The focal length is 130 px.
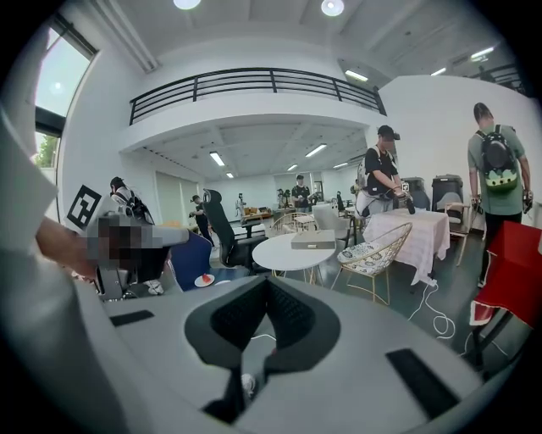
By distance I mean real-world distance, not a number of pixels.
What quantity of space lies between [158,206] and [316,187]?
19.647 feet

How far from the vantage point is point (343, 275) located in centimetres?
130.8

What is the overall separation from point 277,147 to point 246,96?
2403 millimetres

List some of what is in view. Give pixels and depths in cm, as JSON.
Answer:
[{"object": "box", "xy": [313, 241], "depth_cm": 65.1}]

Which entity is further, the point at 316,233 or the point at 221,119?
the point at 221,119

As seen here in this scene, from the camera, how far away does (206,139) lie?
2.741m

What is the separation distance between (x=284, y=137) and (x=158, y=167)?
3.717m

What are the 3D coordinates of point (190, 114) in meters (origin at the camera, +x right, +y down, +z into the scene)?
(-1.299, -1.657, 1.597)

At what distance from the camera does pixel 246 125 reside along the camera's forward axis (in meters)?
2.523

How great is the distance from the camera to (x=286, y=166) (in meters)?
5.399

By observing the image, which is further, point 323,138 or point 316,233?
point 323,138

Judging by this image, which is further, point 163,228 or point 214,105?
point 214,105

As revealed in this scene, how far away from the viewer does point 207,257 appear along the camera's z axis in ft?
3.293

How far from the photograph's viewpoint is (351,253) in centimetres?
87.0

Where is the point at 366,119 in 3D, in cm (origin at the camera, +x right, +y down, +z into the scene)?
(219.1, -213.9, 209.9)

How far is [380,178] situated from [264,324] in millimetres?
1905

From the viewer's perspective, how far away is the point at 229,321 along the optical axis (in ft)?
0.199

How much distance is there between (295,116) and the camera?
1955 millimetres
